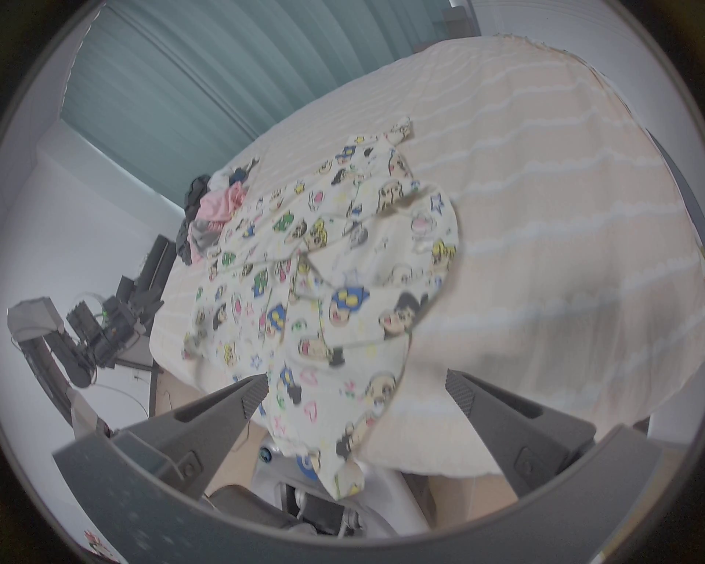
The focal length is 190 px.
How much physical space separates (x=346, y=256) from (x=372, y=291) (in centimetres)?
7.4

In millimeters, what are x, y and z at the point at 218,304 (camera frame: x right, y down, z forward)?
(-301, 49, 373)

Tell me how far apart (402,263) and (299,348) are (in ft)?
0.52

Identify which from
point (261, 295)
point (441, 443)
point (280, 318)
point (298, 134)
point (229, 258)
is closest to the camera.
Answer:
point (441, 443)

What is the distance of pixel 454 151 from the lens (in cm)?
22.6

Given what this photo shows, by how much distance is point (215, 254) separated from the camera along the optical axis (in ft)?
1.58

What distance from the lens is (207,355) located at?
1.111 feet

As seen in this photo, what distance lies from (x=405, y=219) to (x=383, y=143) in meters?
0.19

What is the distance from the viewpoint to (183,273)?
66.8 centimetres

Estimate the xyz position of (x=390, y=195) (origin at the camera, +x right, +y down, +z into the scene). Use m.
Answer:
(0.049, -0.113, 0.232)

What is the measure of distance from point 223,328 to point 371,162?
0.41 m

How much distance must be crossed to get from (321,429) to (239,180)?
2.927 ft

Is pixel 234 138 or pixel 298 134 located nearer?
pixel 298 134

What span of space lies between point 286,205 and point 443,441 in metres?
0.45

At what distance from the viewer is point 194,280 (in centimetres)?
54.5

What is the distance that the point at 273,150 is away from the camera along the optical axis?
67.8cm

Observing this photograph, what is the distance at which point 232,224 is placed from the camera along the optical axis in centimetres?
52.2

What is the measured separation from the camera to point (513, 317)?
5.28 inches

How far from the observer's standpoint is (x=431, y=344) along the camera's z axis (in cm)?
16.7

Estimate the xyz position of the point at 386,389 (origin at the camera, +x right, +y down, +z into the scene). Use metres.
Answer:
(0.033, 0.103, 0.167)

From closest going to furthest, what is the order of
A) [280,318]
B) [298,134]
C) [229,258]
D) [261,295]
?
1. [280,318]
2. [261,295]
3. [229,258]
4. [298,134]

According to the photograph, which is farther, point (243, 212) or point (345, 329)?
point (243, 212)
